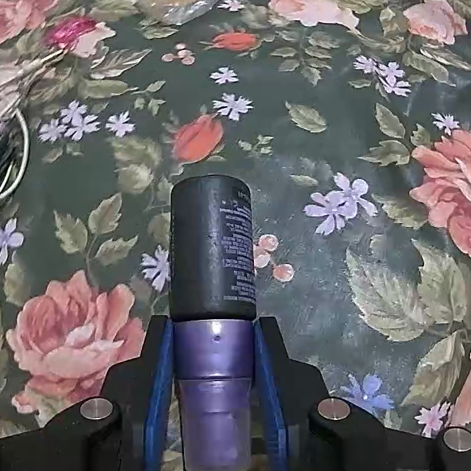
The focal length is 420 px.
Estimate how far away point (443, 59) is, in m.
0.164
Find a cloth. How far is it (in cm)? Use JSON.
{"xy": [433, 70], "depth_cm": 16.2}
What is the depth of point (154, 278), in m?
0.137
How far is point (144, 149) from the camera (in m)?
0.160
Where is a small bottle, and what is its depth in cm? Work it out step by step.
Position in the image: (213, 277)
Edge pixels: (174, 325), (252, 325)
Span in pixels = 252 - 174 = 78 px
Physical span: about 2.1 cm
Distance = focal length * physical span / span in pixels = 420 * 2.1 / 78 = 11.3 cm
